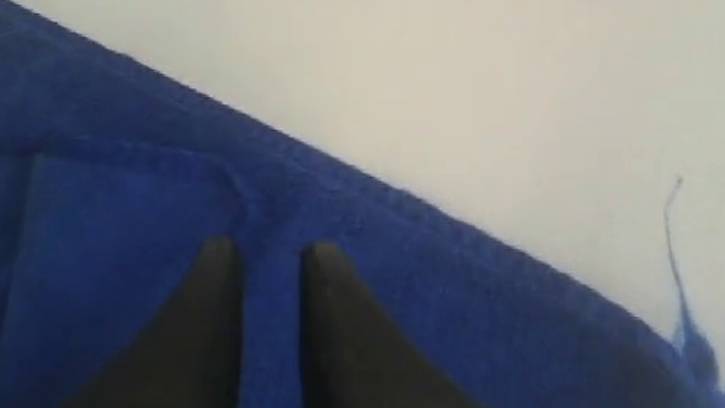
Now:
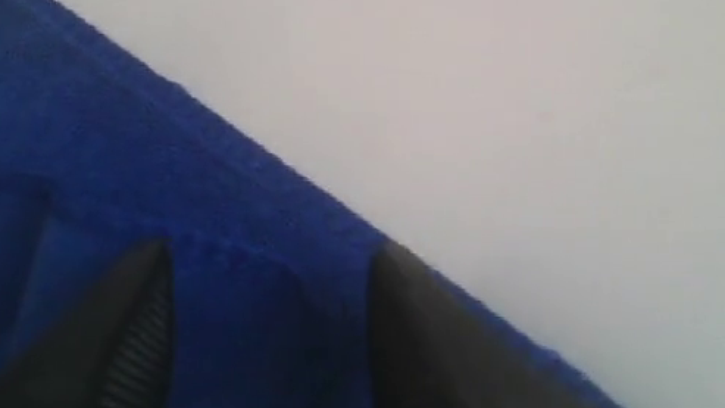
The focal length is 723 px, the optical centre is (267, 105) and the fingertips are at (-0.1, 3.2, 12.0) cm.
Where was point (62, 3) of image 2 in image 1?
[28, 8]
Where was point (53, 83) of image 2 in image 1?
[30, 68]
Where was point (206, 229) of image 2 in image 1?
[154, 144]
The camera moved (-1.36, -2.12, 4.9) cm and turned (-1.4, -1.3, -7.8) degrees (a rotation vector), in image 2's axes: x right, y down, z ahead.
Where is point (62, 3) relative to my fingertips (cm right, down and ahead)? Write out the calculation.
Same point in image 1: (28, 8)
Lens distortion: small
With the camera's turn undone = (28, 8) rotated by (1.4, 1.3, 7.8) degrees = (62, -40)
Disparity in y = -40 - 3 = -43 px
Pixels from centre = -40 - 105 = -145 px
Depth = (focal length × move down - pixels from centre × move ahead) / disparity = (723 × (-2.12) - (-145) × 4.9) / (-43) = (-1532.76 - (-710.5)) / (-43) = -822.26 / (-43) = 19.1 cm
Right of the camera = (x - centre x) × depth / focal length = (62 - 267) × 19.1 / 723 = -5.4 cm
Down from the camera = (y - centre y) × depth / focal length = (3 - 105) × 19.1 / 723 = -2.7 cm
Offset = (right, down, depth) - fingertips = (-5.4, -2.7, 19.1) - (-0.1, 3.2, 12.0) = (-5.3, -5.9, 7.1) cm
Would closing now pinch that exact spot? no
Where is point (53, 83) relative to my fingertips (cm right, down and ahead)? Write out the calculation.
Same point in image 1: (30, 68)
Lens distortion: small
With the camera's turn undone = (30, 68) rotated by (1.4, 1.3, 7.8) degrees = (56, 20)
Disparity in y = 20 - 83 = -63 px
Pixels from centre = 20 - 105 = -85 px
Depth = (focal length × move down - pixels from centre × move ahead) / disparity = (723 × (-2.12) - (-85) × 4.9) / (-63) = (-1532.76 - (-416.5)) / (-63) = -1116.26 / (-63) = 17.7 cm
Right of the camera = (x - centre x) × depth / focal length = (53 - 267) × 17.7 / 723 = -5.2 cm
Down from the camera = (y - centre y) × depth / focal length = (83 - 105) × 17.7 / 723 = -0.5 cm
Offset = (right, down, depth) - fingertips = (-5.2, -0.5, 17.7) - (-0.1, 3.2, 12.0) = (-5.1, -3.7, 5.7) cm
Would closing now pinch that exact spot? no
